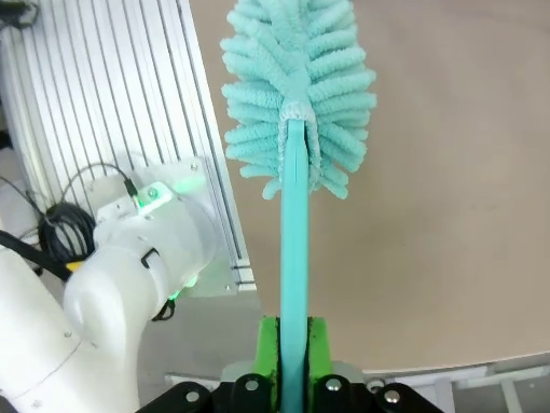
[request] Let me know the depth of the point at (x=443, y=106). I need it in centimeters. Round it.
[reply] From the lens, the point at (x=443, y=106) is about 36 cm away.
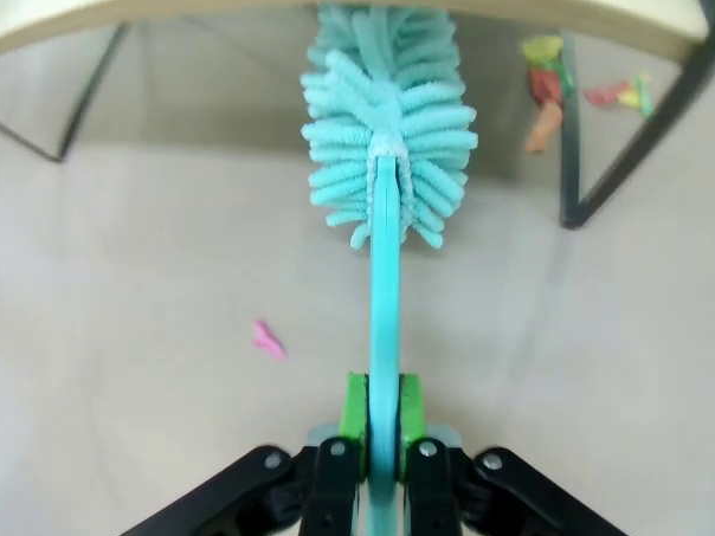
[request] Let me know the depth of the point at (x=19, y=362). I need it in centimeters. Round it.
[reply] From the lens, the point at (x=19, y=362) is about 27 cm away.
